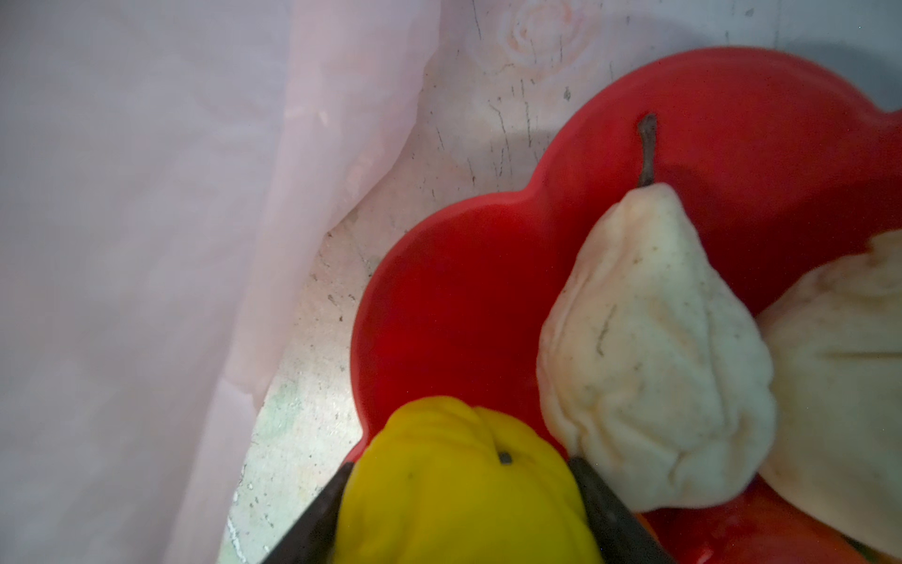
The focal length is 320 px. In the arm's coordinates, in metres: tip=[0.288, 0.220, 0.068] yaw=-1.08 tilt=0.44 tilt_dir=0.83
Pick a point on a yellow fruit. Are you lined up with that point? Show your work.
Yellow fruit: at (454, 508)
Where the gripper would land: (473, 396)
Gap right in the image ≈ 0.004 m
Gap up in the image ≈ 0.010 m, after correcting for the viewing angle (in raw pixels, the point is below the landing spot)
Image right, in the arm's axes = (cos(yaw), sin(yaw)) = (cos(-1.08), sin(-1.08)) = (0.471, -0.882)
Image up, in the arm's axes = (-sin(yaw), cos(yaw)) = (0.882, 0.471)
Move = gap right × image right + gap up × image up = 0.004 × (0.471, -0.882) + 0.010 × (0.882, 0.471) = (0.011, 0.001) m
New position = tip + move = (0.288, 0.220) + (0.011, 0.001) = (0.299, 0.221) m
Length of the move = √(0.011² + 0.001²) = 0.011 m
Lined up (within 0.02 m)? 0.011 < 0.02, so yes
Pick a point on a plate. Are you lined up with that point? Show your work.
Plate: at (439, 302)
Where the gripper would land: (473, 396)
Gap right in the image ≈ -0.009 m
Gap up in the image ≈ 0.045 m
Image right, in the arm's axes = (cos(yaw), sin(yaw)) = (cos(-1.08), sin(-1.08)) = (0.471, -0.882)
Image up, in the arm's axes = (-sin(yaw), cos(yaw)) = (0.882, 0.471)
Move = gap right × image right + gap up × image up = -0.009 × (0.471, -0.882) + 0.045 × (0.882, 0.471) = (0.035, 0.029) m
New position = tip + move = (0.288, 0.220) + (0.035, 0.029) = (0.323, 0.249) m
Length of the move = √(0.035² + 0.029²) = 0.045 m
Lined up (within 0.02 m)? 0.045 ≥ 0.02, so no
